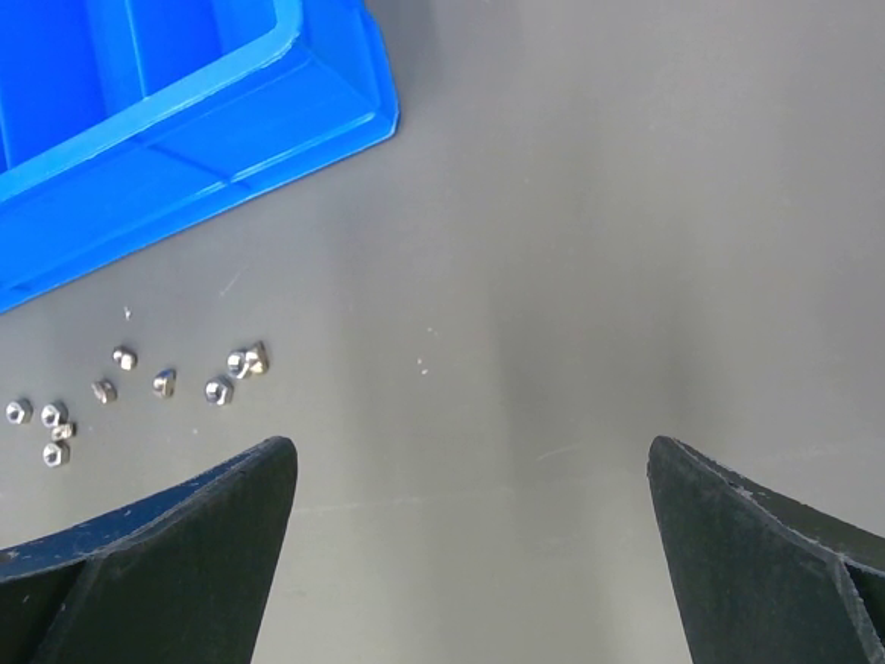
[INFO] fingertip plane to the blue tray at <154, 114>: 12 centimeters
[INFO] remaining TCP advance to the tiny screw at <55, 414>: 12 centimeters
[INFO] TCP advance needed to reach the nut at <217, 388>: 11 centimeters
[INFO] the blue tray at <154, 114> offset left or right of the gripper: left 11 centimeters
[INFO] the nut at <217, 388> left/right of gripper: left
